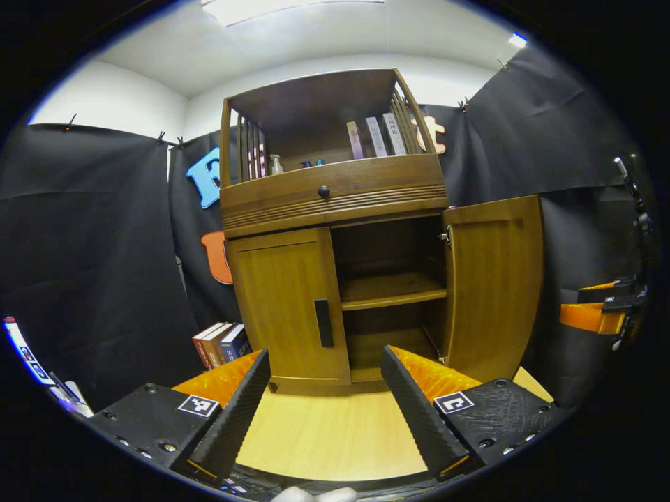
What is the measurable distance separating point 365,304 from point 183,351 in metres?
1.01

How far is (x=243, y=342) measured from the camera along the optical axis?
23.93 inches

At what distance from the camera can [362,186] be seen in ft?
1.55

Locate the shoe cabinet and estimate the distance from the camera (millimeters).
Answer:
[331, 201], 480 millimeters

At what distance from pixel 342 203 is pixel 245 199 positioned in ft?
0.78

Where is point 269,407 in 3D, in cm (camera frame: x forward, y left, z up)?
(49.6, 19.2, -53.7)

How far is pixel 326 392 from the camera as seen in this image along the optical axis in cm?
57.2

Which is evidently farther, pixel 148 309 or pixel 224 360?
pixel 148 309

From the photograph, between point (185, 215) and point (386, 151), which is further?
point (185, 215)

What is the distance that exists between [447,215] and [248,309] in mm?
540

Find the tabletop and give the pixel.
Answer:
(331, 439)

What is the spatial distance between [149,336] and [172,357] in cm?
17.5

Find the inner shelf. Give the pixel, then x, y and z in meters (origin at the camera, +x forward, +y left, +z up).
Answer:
(390, 289), at (0.580, -0.150, -0.118)

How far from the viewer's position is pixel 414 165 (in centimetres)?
45.6

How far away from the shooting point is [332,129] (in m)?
0.79

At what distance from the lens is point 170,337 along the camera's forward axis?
2.605 feet

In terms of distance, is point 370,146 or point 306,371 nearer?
point 306,371

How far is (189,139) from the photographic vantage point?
3.376 feet

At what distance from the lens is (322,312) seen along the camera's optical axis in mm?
474

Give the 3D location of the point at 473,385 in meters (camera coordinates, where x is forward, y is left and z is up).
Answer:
(0.078, -0.072, -0.078)
